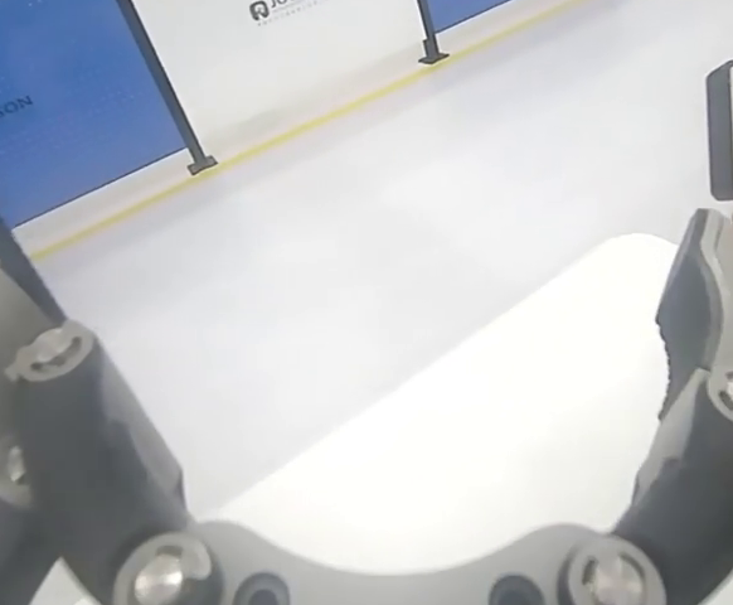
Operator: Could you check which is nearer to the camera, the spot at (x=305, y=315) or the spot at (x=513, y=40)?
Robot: the spot at (x=305, y=315)
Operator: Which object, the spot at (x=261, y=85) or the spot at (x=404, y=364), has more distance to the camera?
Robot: the spot at (x=261, y=85)
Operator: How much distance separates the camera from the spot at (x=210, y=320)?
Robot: 210 centimeters
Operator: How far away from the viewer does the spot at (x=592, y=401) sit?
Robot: 60 centimeters
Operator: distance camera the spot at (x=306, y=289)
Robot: 208 centimeters
